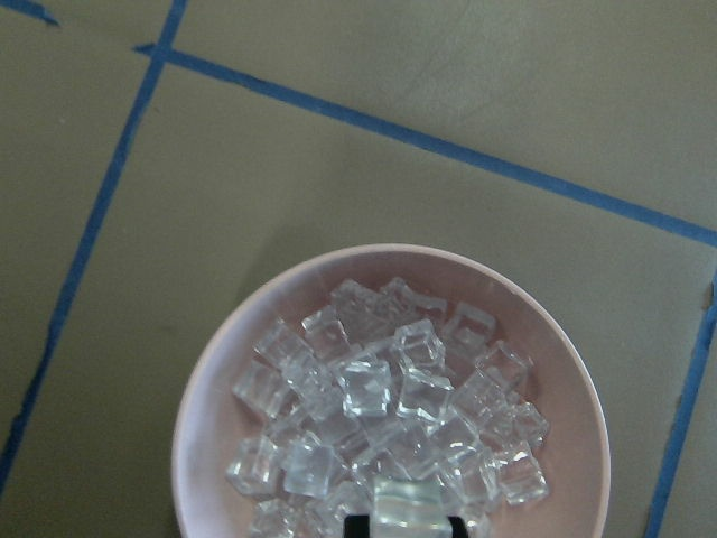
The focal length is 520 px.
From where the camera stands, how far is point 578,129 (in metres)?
0.35

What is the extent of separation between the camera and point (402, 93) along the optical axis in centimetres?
35.2

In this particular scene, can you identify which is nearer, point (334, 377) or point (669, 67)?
point (334, 377)

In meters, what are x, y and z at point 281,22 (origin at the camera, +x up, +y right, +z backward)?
(0.168, -0.054, -0.356)

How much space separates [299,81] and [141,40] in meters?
0.11

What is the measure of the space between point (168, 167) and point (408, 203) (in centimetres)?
16.3

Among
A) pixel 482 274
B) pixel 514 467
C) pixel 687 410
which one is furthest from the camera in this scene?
pixel 687 410

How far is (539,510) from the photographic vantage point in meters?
0.28

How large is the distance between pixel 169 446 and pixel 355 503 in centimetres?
13.5

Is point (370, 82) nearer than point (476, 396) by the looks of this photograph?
No

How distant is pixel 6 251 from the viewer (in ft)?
1.13

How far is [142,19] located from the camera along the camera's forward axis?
1.166 feet

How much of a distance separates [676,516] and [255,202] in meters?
0.34

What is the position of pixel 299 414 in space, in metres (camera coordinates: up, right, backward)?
(-0.080, -0.033, -0.282)

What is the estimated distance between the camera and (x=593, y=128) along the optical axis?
35.1 cm

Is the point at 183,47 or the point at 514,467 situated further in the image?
the point at 183,47

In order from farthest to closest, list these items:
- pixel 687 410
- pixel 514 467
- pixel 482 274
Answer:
pixel 687 410
pixel 514 467
pixel 482 274

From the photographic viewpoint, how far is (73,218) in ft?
1.13

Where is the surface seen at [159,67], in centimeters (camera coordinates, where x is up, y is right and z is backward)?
(13.6, -13.7, -35.3)

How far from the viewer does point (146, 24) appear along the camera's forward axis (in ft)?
1.17

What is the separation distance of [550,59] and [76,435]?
0.40 m

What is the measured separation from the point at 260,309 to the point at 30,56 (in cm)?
26.0

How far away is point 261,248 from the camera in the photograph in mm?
344
